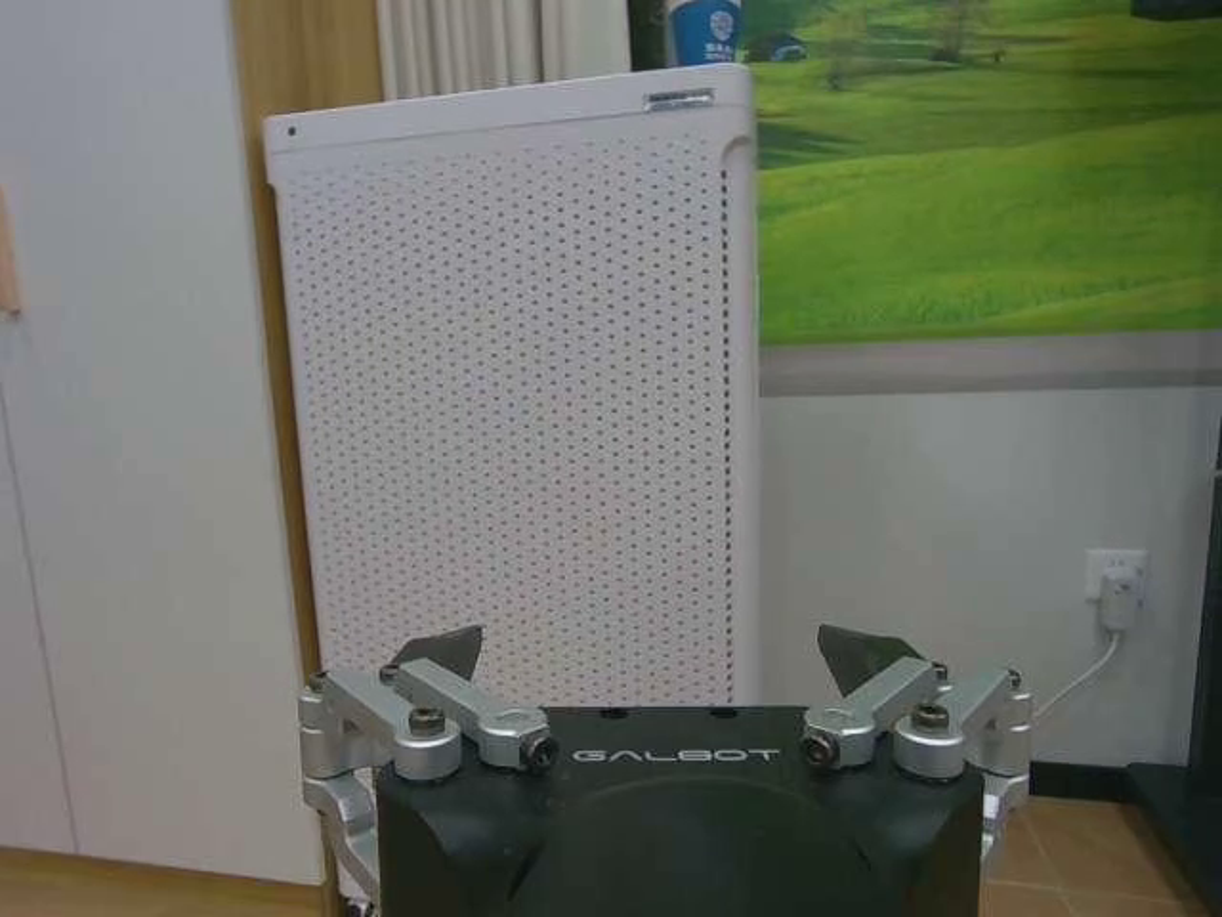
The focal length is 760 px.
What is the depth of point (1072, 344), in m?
1.152
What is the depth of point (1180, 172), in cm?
108.4
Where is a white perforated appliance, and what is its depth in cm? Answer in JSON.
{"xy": [520, 266], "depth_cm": 81.9}
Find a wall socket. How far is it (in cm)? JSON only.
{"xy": [1100, 558], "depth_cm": 119.0}
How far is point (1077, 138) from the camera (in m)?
1.104
